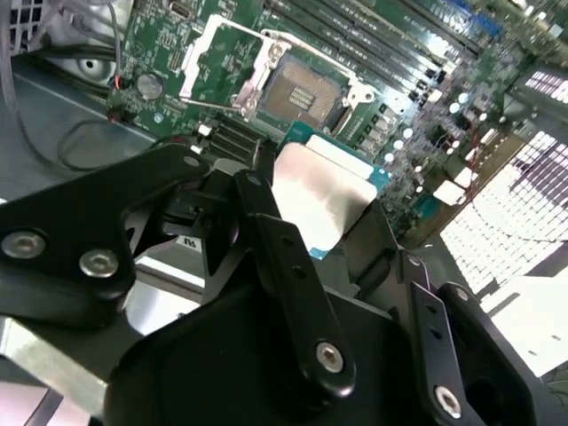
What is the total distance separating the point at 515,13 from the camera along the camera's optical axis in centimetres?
19.7

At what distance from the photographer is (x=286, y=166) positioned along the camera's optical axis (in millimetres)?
140

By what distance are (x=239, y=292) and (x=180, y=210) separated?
0.04 metres

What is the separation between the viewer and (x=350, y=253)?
0.14 metres

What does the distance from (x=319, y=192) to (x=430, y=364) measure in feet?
0.27

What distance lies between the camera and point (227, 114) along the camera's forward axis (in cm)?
29.7

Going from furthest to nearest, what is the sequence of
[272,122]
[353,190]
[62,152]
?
1. [272,122]
2. [62,152]
3. [353,190]

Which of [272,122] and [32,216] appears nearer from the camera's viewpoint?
[32,216]

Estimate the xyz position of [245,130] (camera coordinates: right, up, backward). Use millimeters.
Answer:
(-32, 69, -305)

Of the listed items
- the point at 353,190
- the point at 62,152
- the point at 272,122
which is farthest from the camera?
the point at 272,122

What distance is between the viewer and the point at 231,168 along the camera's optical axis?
0.406ft

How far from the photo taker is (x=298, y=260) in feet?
0.28

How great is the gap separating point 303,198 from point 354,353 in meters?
0.08

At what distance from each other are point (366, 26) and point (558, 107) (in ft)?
0.47

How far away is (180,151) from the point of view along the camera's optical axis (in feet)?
0.36

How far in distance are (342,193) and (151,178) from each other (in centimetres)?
7.8

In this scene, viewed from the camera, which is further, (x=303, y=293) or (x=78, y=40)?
(x=78, y=40)

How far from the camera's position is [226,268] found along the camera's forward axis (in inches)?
3.80

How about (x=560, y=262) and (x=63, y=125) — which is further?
(x=63, y=125)

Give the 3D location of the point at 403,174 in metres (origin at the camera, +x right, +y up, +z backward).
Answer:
(0.111, 0.033, -0.322)

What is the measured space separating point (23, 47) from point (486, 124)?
0.37 m

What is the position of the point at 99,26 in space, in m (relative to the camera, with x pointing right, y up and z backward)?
(-0.146, 0.147, -0.277)

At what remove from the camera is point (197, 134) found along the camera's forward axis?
11.49 inches
